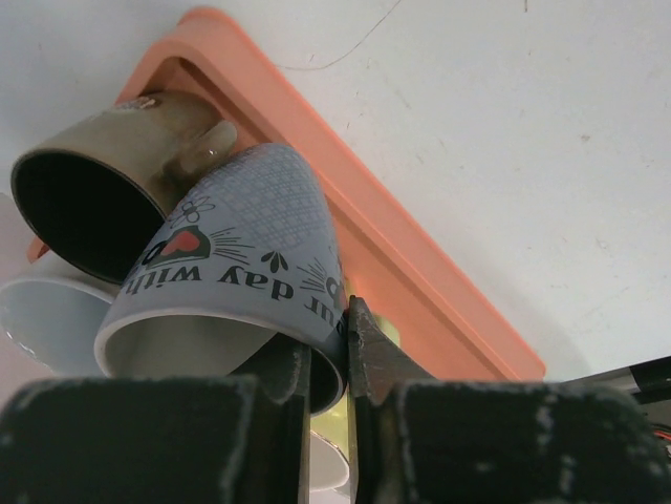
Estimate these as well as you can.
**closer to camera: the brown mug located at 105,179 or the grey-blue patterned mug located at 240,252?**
The grey-blue patterned mug is closer.

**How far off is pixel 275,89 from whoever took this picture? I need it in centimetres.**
About 20 centimetres from the camera.

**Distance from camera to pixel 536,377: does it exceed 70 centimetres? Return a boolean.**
false

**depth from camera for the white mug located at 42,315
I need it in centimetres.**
I'd estimate 22 centimetres.

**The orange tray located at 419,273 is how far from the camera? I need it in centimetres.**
Estimated at 24 centimetres.

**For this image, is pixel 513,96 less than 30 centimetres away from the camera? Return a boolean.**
true

